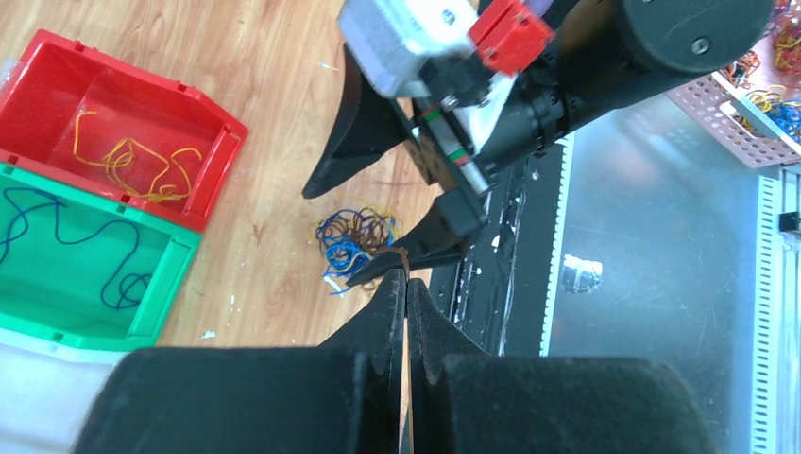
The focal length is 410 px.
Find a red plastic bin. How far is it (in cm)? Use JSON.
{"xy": [145, 117], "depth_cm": 43.1}
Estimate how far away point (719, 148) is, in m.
0.624
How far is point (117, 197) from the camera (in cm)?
34.6
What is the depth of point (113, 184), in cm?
41.1
